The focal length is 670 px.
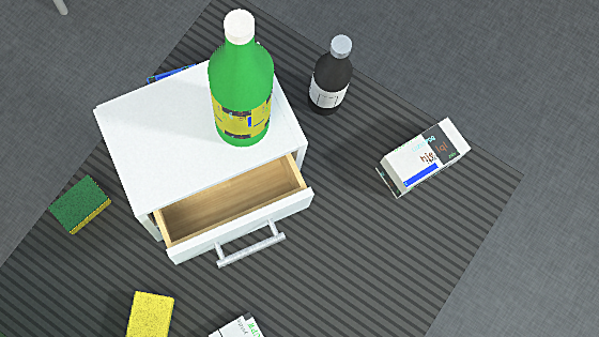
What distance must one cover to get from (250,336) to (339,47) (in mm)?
468

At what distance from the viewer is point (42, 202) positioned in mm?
2011

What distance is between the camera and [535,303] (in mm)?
2049

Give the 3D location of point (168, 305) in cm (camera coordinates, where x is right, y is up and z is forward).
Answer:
(-20.9, -21.9, 105.9)

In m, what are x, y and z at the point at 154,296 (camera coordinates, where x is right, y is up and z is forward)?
(-0.232, -0.206, 1.060)

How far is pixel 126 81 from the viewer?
2.129 m

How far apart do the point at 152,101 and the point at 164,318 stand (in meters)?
0.354

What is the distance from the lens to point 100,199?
109.3 cm

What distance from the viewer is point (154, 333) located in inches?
41.20

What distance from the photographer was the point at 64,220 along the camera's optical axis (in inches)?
42.51

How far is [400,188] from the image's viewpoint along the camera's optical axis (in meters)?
1.118

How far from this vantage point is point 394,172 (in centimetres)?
110.2

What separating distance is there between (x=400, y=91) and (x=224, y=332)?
1312 millimetres

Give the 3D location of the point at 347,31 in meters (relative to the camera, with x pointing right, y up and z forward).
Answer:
(0.155, 0.451, 2.228)

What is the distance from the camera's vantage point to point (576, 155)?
2174mm
